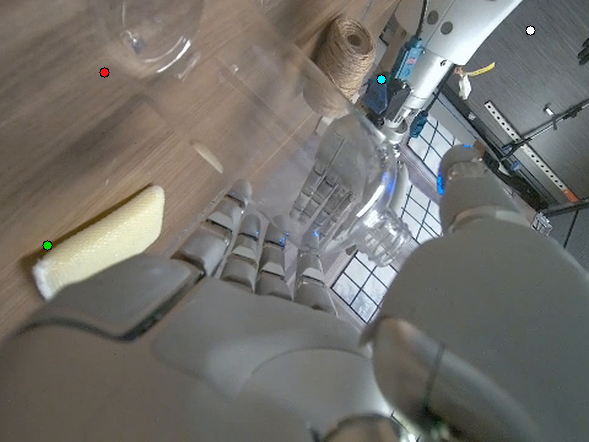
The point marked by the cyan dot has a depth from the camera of twenty-three centimetres.
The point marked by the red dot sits fifteen centimetres from the camera.
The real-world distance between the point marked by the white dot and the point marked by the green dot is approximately two hundred thirteen centimetres.
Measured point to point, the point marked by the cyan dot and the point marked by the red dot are nineteen centimetres apart.
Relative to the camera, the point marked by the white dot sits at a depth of one hundred forty-three centimetres.
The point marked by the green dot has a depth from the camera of twenty centimetres.
